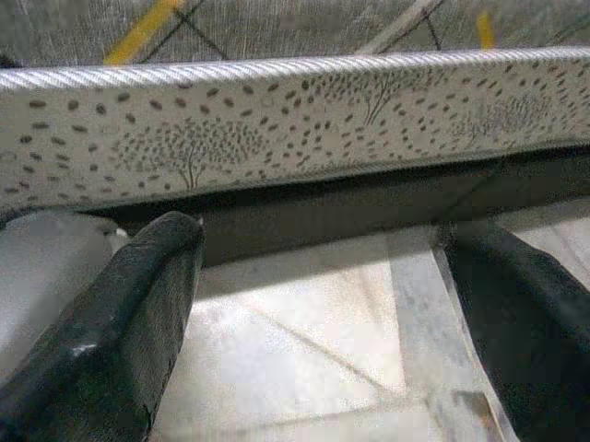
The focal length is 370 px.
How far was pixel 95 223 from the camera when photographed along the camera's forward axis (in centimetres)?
23.5

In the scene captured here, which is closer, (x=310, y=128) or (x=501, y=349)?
(x=501, y=349)

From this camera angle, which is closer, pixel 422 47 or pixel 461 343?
pixel 422 47

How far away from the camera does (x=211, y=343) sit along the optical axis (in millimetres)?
503

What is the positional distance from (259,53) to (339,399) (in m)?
0.456

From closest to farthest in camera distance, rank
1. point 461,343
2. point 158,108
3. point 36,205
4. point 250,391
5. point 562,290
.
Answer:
point 562,290 → point 158,108 → point 36,205 → point 250,391 → point 461,343

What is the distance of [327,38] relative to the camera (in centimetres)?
22.4

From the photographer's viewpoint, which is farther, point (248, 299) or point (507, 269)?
point (248, 299)

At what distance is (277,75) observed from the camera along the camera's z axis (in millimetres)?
227

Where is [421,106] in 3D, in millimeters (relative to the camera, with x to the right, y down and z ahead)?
(100, -89, 299)

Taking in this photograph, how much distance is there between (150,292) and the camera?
63 mm

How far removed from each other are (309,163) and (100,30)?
0.190 metres

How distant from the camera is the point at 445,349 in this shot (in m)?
0.571

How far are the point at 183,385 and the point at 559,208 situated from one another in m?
0.792

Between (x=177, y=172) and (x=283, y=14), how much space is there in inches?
5.59

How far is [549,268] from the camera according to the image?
0.226 feet

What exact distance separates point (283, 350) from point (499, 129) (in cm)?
37.6

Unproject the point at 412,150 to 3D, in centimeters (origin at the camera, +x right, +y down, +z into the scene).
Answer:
(11.3, -6.5, 36.5)

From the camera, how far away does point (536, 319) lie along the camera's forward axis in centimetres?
6.5

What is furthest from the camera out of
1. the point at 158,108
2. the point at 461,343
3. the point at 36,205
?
the point at 461,343

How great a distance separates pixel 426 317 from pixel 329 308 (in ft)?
0.521

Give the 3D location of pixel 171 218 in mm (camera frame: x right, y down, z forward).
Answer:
(-30, 0, 90)

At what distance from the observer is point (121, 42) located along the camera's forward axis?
190 mm
